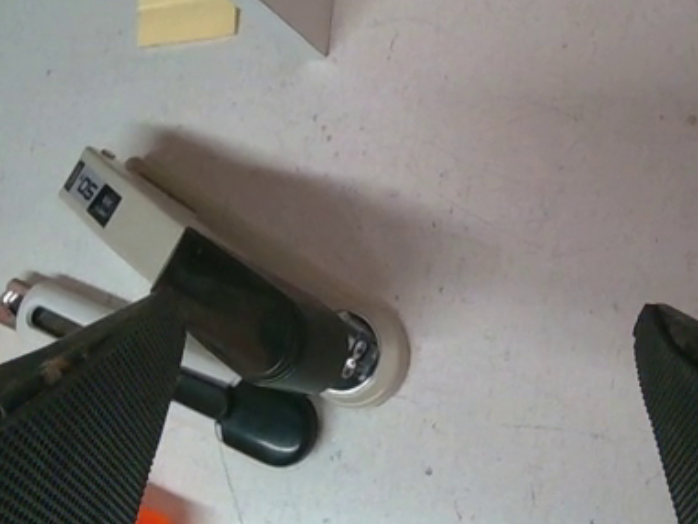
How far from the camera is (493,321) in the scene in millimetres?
241

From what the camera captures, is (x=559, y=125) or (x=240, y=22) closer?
(x=559, y=125)

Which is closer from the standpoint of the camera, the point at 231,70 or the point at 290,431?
the point at 290,431

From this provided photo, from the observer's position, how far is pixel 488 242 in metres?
0.25

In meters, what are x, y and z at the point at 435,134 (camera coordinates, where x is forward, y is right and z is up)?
(0.261, 0.032, 0.046)

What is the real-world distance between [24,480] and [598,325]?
17.6 cm

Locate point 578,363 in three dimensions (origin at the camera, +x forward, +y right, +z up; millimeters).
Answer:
(227, 73, -32)

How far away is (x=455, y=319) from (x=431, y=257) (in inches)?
0.93

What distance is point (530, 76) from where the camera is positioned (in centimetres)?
24.8

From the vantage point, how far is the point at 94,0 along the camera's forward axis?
0.35m

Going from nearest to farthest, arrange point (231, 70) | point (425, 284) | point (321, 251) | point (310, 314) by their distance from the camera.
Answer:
point (310, 314) → point (425, 284) → point (321, 251) → point (231, 70)

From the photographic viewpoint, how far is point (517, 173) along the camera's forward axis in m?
0.24

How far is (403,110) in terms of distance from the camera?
26.8cm

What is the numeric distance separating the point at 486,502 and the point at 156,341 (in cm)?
13.8

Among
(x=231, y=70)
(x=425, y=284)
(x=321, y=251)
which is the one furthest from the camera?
(x=231, y=70)

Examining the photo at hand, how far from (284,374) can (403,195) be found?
0.286 feet

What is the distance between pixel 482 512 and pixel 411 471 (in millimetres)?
27

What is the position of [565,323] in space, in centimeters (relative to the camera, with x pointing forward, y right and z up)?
(23.0, 7.0, -2.0)

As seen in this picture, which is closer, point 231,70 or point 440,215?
point 440,215

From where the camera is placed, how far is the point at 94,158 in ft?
0.94

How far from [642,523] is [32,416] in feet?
0.59

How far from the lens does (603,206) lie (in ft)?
0.76

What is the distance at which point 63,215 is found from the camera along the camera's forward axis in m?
0.34
